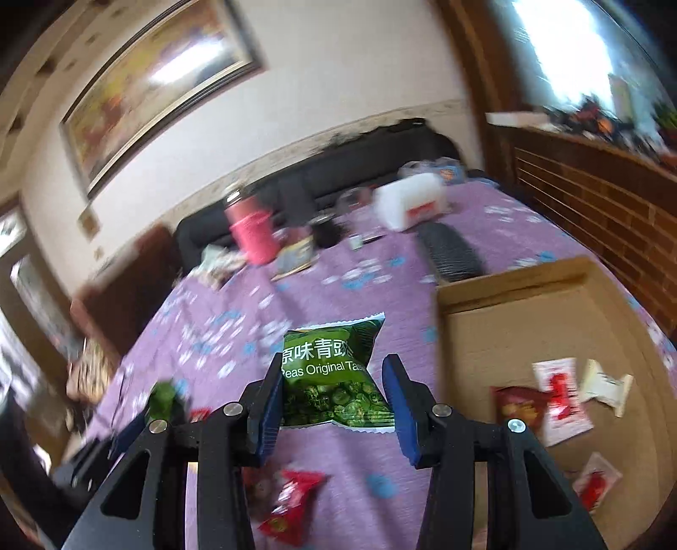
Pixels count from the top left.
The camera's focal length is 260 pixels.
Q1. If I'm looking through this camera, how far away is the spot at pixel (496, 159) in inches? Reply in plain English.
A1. Estimated at 45.3 inches.

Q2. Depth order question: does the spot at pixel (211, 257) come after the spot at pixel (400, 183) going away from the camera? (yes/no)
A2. yes

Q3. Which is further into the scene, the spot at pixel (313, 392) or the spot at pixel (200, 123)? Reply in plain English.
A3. The farther one is the spot at pixel (200, 123).

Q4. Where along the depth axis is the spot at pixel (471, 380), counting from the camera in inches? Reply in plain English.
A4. Looks like 7.6 inches.

